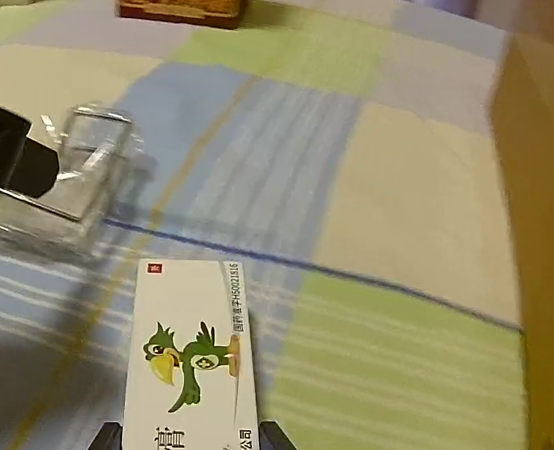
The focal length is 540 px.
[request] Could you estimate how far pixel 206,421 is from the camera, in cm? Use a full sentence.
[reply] From where the picture was taken, pixel 206,421 is about 12.9 centimetres away.
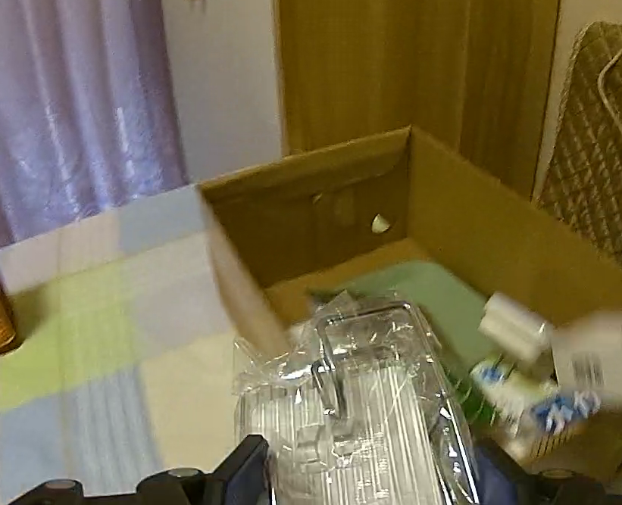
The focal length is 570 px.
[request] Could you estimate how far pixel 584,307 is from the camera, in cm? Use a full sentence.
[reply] From where the picture was taken, pixel 584,307 is about 37.4 centimetres away.
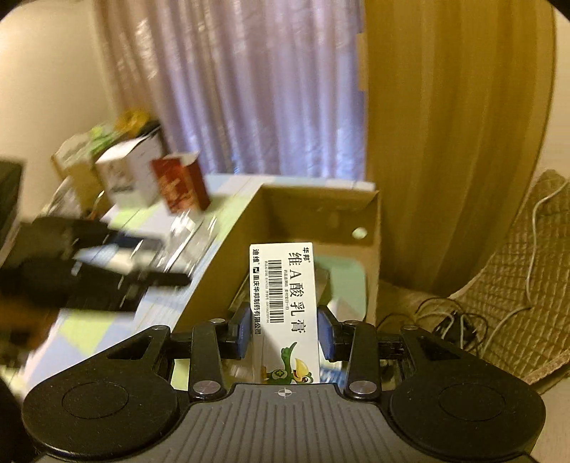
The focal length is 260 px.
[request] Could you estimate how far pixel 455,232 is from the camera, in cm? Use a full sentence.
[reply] From where the picture was taken, pixel 455,232 is about 70.1 centimetres away.
